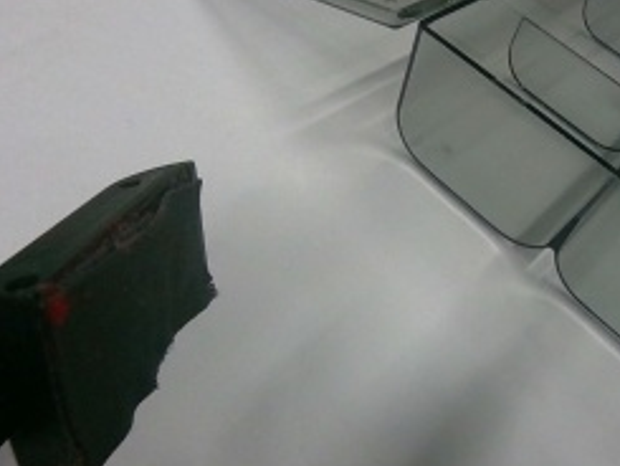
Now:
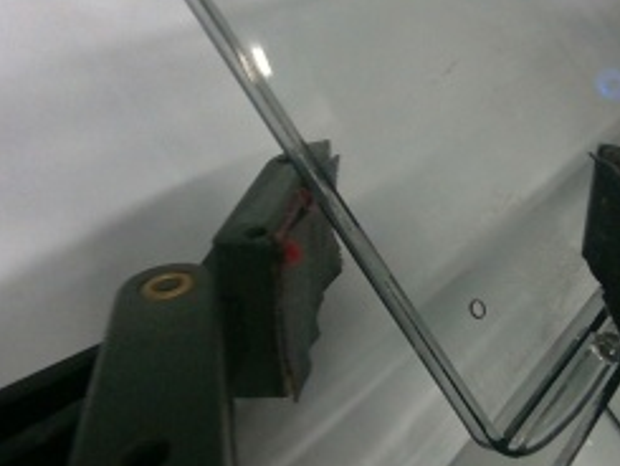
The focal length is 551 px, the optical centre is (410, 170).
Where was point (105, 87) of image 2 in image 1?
out of view
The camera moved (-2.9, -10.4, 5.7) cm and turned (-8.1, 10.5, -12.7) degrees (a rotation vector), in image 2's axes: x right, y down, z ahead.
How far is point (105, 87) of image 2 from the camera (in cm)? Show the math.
Match in image 1: out of view, so can't triangulate
Depth by eye: about 11.8 cm
